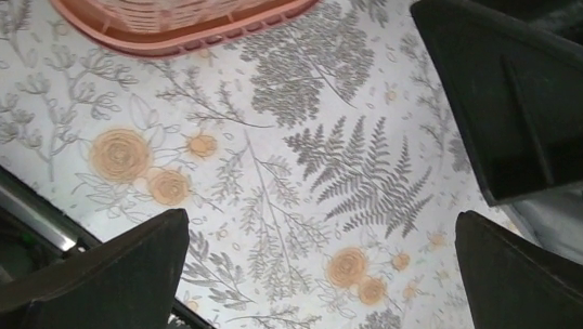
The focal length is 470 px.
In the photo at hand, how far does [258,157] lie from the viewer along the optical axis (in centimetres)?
36.8

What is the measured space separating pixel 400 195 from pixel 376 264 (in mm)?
70

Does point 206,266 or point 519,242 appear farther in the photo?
point 206,266

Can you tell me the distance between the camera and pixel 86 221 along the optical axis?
0.341 meters

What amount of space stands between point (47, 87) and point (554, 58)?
0.294 meters

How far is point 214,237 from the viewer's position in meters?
0.374

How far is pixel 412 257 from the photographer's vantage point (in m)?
0.442

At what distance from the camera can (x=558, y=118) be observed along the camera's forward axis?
0.154 meters

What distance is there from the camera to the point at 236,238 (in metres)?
0.380

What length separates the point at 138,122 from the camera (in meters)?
0.334

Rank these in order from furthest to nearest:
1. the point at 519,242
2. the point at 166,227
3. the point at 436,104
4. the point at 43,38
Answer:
the point at 436,104
the point at 43,38
the point at 166,227
the point at 519,242

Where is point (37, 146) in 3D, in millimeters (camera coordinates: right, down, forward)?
(-166, -12, 319)

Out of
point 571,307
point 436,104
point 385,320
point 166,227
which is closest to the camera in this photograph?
point 571,307

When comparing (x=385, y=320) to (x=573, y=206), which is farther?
(x=385, y=320)

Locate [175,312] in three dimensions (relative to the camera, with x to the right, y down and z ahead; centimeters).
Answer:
(-9.2, 11.8, 38.1)

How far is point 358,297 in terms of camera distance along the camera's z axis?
0.436m

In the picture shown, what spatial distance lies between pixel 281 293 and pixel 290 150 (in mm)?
128

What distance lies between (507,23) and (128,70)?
25.2cm

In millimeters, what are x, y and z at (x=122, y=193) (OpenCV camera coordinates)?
(-120, 20, 344)

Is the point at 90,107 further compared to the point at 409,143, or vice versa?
the point at 409,143

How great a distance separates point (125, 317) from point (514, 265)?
0.088m

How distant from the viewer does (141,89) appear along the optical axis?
12.92 inches

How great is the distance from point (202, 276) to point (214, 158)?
0.098m
